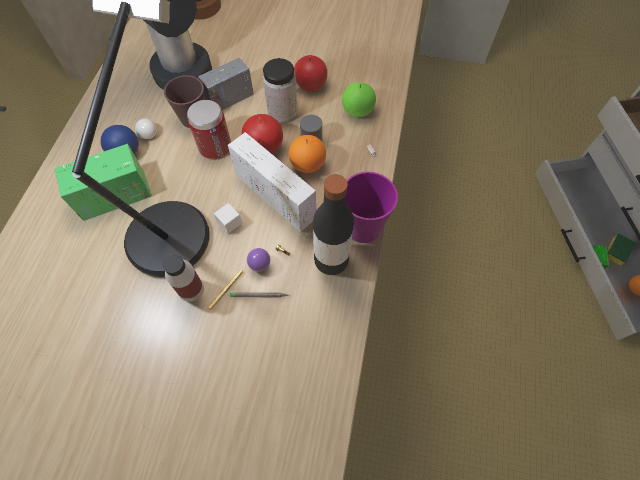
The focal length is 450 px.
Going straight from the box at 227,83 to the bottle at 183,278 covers 425 mm.
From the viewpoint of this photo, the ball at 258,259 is 743 mm away.
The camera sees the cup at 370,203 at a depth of 799 mm.
